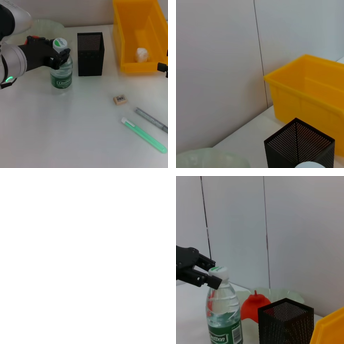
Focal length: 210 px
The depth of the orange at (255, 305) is 536 millimetres.
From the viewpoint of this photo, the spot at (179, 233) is 921 millimetres away.
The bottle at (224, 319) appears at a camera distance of 376 millimetres.
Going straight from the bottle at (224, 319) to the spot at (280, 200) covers 381 millimetres.
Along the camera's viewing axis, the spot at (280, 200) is 610 millimetres out.
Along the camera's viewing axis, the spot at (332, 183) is 478 millimetres out.
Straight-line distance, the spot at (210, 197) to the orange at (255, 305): 568 millimetres.
